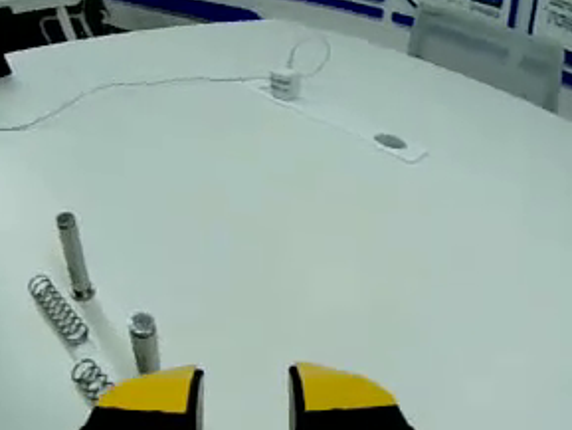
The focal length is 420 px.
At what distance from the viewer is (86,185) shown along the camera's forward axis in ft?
1.096

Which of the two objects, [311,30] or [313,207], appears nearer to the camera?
[313,207]

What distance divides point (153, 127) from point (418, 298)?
33.2cm

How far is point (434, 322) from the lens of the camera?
0.265m

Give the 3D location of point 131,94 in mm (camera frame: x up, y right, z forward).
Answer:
(163, -210, 523)

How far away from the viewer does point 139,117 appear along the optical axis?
18.22 inches

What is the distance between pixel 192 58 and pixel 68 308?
1.984 ft

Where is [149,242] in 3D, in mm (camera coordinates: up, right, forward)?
(-21, -97, 288)

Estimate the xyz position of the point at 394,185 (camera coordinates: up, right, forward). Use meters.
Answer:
(0.029, 0.111, 0.413)

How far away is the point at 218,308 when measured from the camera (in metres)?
0.251

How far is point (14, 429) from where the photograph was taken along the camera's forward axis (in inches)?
6.02

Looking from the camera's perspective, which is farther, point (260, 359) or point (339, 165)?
point (339, 165)

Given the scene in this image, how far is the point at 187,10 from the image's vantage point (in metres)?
3.227

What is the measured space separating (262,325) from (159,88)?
16.88 inches

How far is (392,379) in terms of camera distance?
0.733 ft

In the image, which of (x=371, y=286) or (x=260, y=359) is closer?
(x=260, y=359)

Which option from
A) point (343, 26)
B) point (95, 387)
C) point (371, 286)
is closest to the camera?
point (95, 387)

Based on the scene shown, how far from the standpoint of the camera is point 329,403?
89mm

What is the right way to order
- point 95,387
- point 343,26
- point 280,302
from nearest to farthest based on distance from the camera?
point 95,387, point 280,302, point 343,26

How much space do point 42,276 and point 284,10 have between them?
9.062 feet

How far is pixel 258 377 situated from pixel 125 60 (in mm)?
631

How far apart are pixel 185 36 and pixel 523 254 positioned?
0.810 meters

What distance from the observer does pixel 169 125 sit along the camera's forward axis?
454 millimetres
